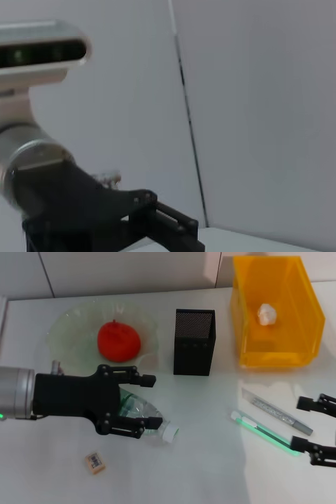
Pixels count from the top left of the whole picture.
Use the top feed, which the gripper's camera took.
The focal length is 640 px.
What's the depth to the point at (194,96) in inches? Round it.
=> 42 in
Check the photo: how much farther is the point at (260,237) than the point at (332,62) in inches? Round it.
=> 7 in
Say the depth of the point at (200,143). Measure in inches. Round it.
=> 42 in
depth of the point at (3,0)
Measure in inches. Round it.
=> 37 in
